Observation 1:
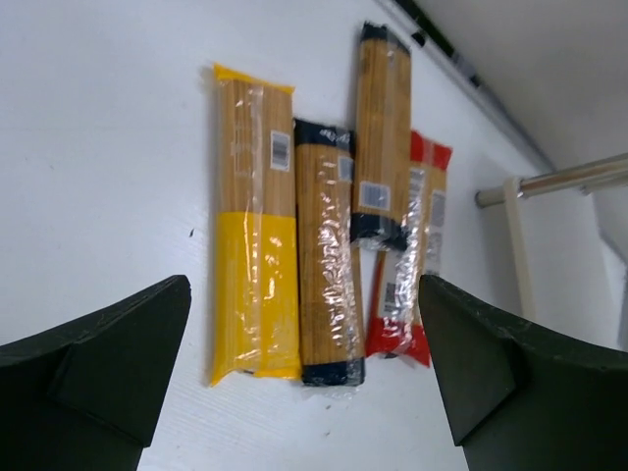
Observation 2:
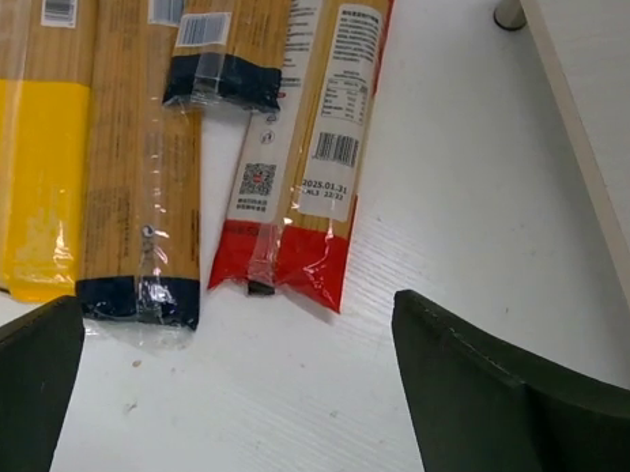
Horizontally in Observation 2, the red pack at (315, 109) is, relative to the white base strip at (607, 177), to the left.
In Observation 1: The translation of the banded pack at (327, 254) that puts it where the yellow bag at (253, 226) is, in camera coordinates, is 7.0 cm to the left, 2.8 cm up and 3.8 cm back.
